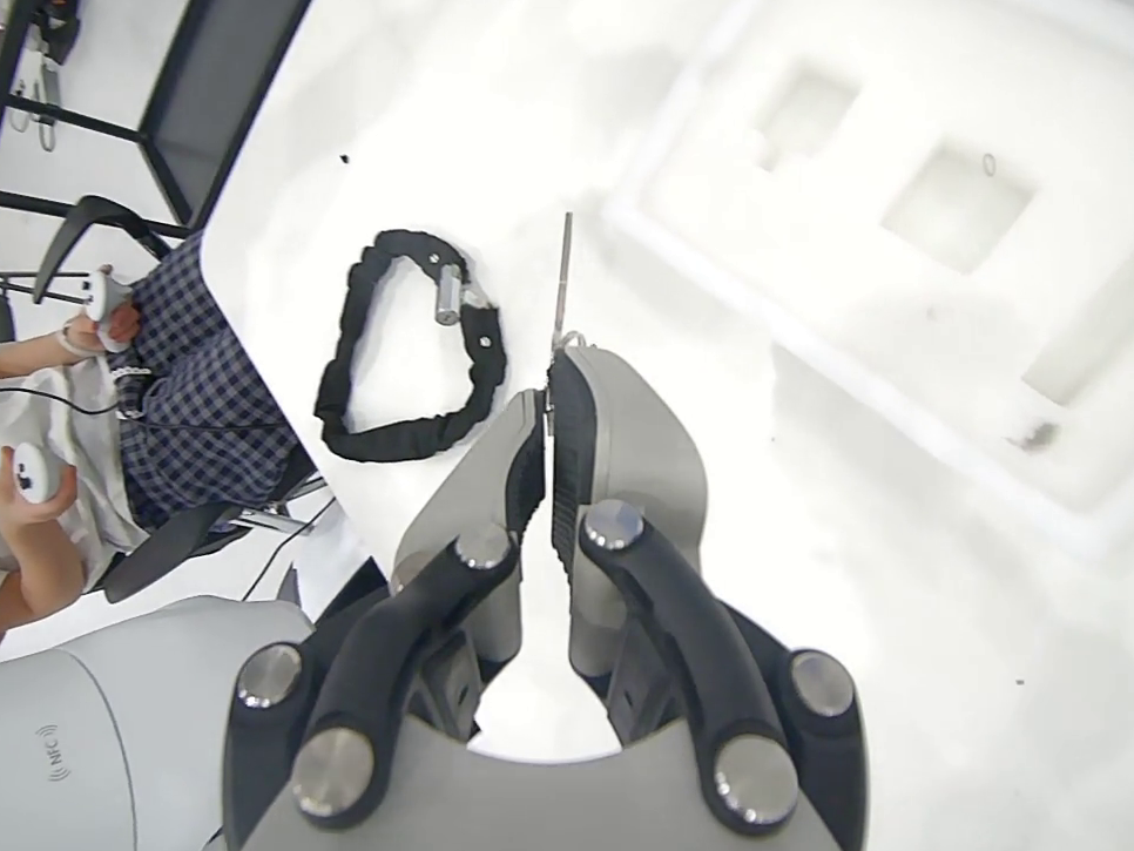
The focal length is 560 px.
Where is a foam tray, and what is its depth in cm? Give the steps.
Position in the image: (962, 228)
Endpoints: (863, 402), (1130, 11)
Apparent span = √((1130 - 863)² + (402 - 11)²) = 473 px
Actual span ≈ 21.4 cm
Distance = focal length × actual span / apparent span = 560 × 21.4 / 473 = 25.3 cm
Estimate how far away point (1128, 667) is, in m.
0.252
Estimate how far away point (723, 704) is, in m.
0.063
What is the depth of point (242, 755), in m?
0.063
